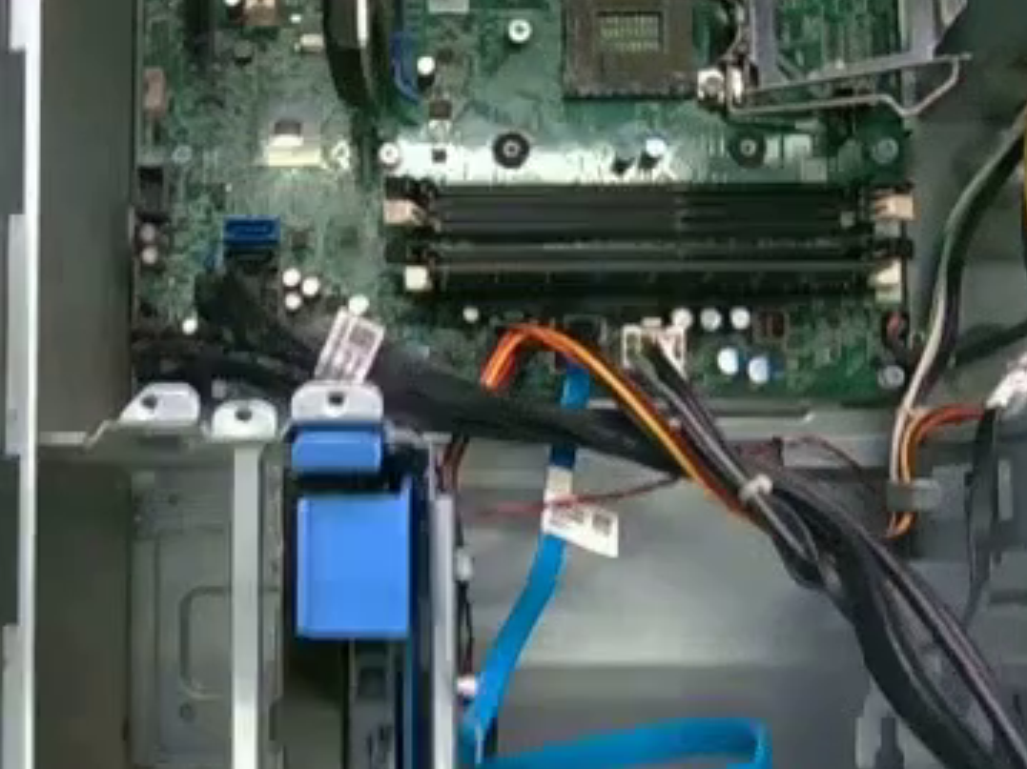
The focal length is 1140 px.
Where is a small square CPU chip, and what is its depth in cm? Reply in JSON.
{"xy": [630, 21], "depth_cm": 36.2}
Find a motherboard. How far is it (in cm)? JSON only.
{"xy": [556, 41], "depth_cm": 36.4}
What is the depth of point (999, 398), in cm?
29.2
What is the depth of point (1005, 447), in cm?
29.3
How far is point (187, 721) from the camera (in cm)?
37.3
